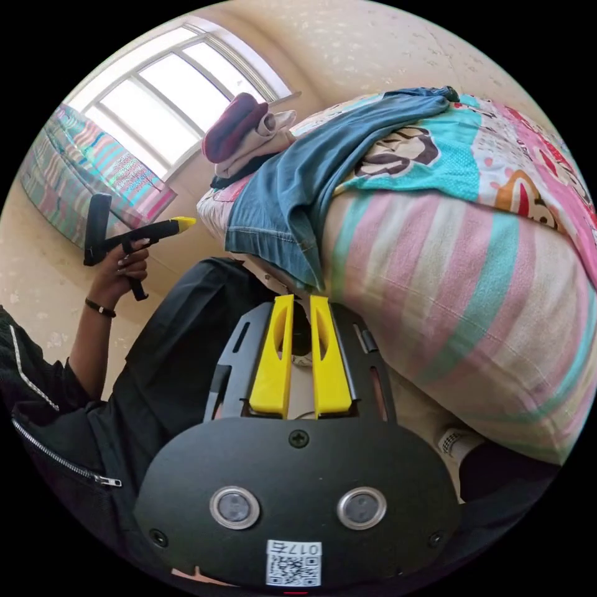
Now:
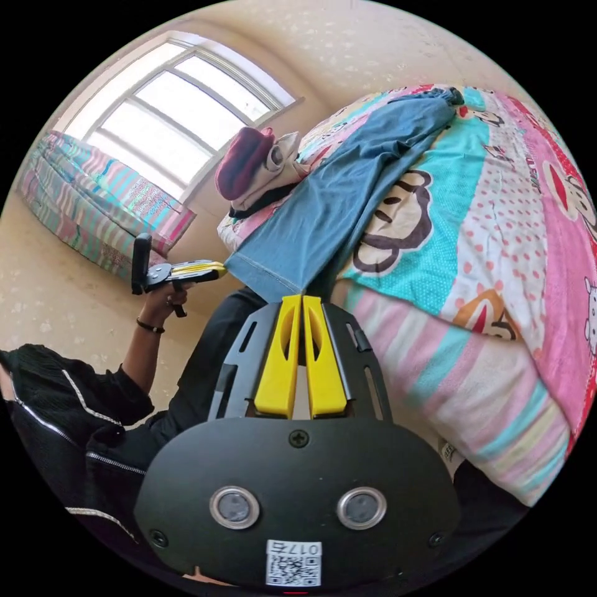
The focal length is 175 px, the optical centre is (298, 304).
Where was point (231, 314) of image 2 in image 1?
[197, 279]
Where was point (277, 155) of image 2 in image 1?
[269, 122]
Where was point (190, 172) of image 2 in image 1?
[177, 153]
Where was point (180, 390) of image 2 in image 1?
[127, 368]
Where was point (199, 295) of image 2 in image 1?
[171, 282]
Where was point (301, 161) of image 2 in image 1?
[293, 135]
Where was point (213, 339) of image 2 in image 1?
[173, 305]
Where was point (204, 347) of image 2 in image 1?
[162, 314]
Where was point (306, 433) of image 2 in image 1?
on the gripper
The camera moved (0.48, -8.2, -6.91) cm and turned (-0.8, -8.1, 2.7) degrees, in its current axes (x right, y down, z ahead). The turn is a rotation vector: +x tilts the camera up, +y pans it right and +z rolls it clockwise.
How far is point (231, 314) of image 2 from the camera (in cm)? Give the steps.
Match in image 1: (197, 279)
Lens distortion: too large to triangulate
Depth by eye ≈ 45.8 cm
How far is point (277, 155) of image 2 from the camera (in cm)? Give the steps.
Match in image 1: (269, 122)
Lens distortion: too large to triangulate
Depth by eye ≈ 42.2 cm
